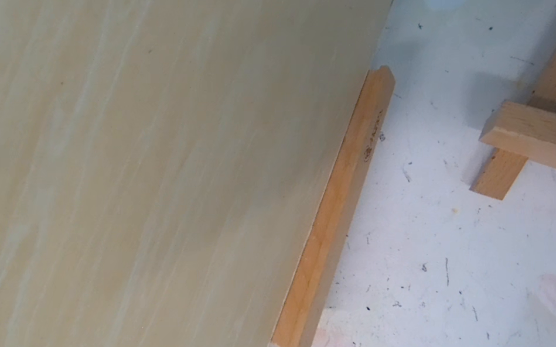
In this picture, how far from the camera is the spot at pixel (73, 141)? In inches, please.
~5.1 inches.
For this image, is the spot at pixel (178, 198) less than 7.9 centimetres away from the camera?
Nope.
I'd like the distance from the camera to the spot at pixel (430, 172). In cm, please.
~33.6 centimetres.
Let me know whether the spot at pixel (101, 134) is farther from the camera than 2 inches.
Yep.
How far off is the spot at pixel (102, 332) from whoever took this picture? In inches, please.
~5.9 inches.
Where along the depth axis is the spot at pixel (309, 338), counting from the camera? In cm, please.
~26.8 centimetres.
